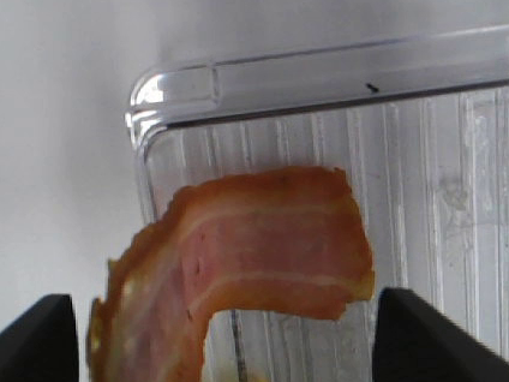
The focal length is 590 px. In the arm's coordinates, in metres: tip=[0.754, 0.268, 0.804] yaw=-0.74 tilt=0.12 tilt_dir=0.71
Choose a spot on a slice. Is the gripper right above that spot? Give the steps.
Slice: at (269, 240)
Going straight down, the gripper lands at: (217, 236)
Error right in the image ≈ 0.017 m
Error up in the image ≈ -0.004 m
Image right, in the arm's axes = (cos(yaw), sin(yaw)) = (cos(-0.74), sin(-0.74)) = (0.738, -0.674)
Image up, in the arm's axes = (-sin(yaw), cos(yaw)) = (0.674, 0.738)
Move = error right × image right + error up × image up = 0.017 × (0.738, -0.674) + (-0.004) × (0.674, 0.738) = (0.010, -0.014) m
Target = tip + move = (0.754, 0.268) + (0.010, -0.014) = (0.764, 0.254) m
Distance to move = √(0.010² + (-0.014)²) = 0.017 m
Lined up (within 0.02 m)? 0.017 < 0.02, so yes
